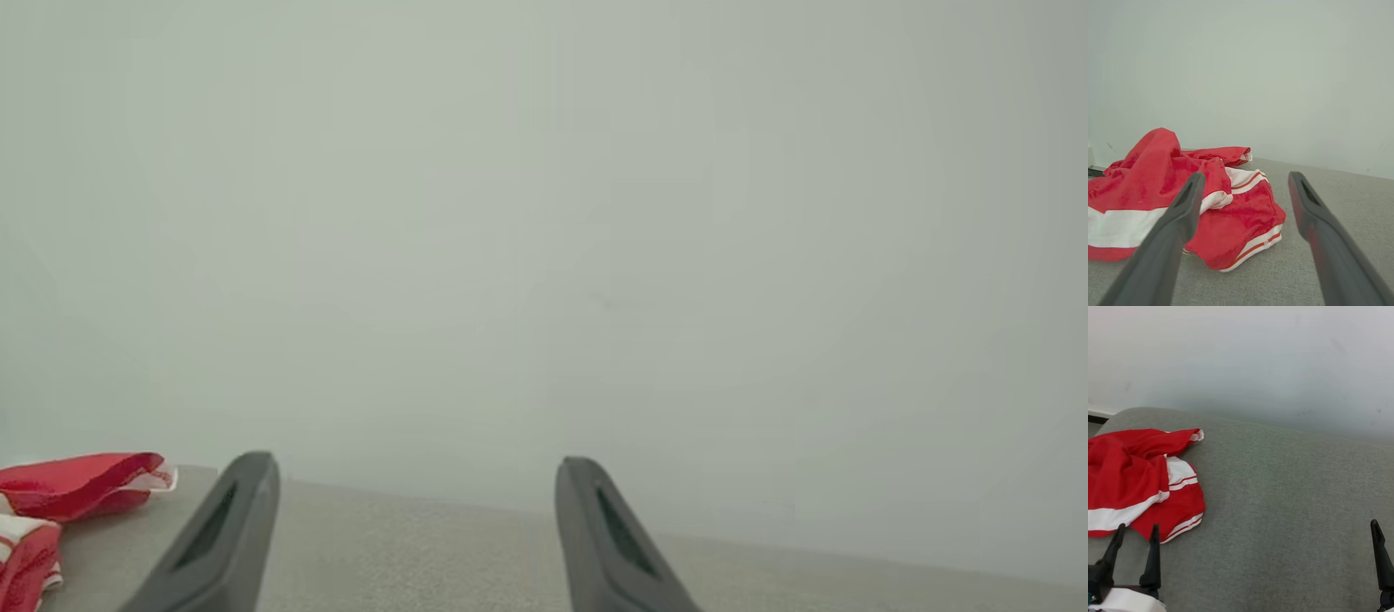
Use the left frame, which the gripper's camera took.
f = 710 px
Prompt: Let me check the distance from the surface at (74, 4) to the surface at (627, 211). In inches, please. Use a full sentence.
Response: Measured in 3D, the distance from the surface at (74, 4) to the surface at (627, 211) is 26.2 in.

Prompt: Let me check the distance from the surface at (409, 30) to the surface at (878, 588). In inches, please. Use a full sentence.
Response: Measured in 3D, the distance from the surface at (409, 30) to the surface at (878, 588) is 22.3 in.

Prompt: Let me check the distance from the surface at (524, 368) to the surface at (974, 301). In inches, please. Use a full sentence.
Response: Measured in 3D, the distance from the surface at (524, 368) to the surface at (974, 301) is 13.9 in.

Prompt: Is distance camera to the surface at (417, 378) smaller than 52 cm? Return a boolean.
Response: False

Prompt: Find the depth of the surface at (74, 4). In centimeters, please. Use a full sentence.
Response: The surface at (74, 4) has a depth from the camera of 78.3 cm.

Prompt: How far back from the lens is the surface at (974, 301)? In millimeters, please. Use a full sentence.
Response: Along the camera's viewing axis, the surface at (974, 301) is 565 mm out.

